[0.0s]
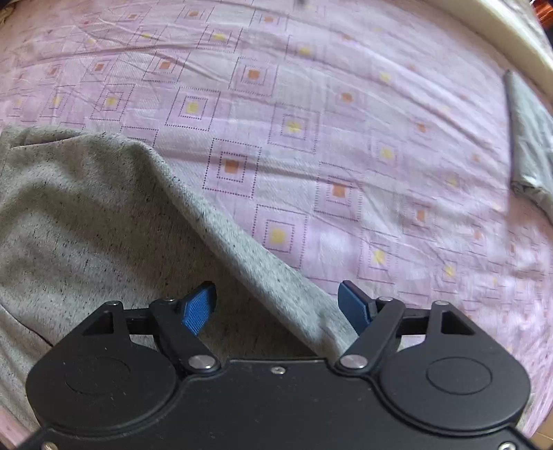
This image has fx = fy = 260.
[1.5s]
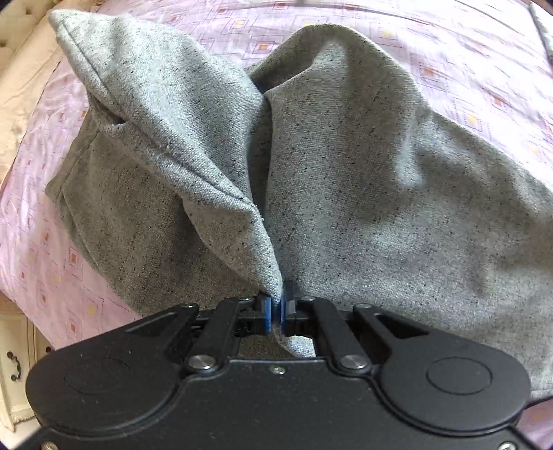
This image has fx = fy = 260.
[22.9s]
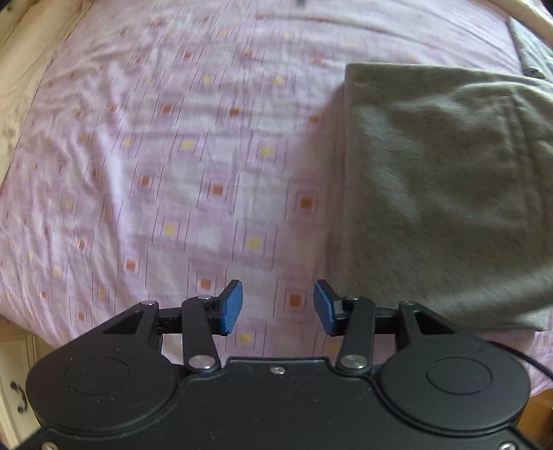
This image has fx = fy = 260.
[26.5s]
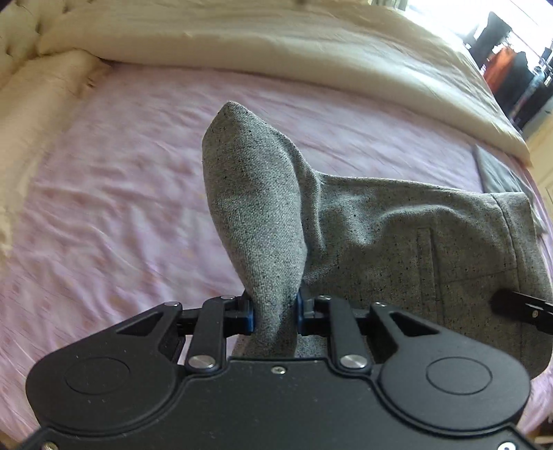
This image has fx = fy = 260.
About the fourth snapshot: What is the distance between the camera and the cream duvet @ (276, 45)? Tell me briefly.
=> Close to 515 mm.
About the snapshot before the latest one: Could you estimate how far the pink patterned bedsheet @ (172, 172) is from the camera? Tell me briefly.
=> Close to 236 mm.
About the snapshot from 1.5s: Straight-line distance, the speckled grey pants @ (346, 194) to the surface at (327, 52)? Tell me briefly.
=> It's about 98 mm.
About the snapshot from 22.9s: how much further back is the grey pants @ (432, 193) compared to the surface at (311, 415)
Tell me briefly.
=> About 118 mm.
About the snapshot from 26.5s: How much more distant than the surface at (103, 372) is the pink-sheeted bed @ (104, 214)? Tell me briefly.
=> 262 mm, approximately.
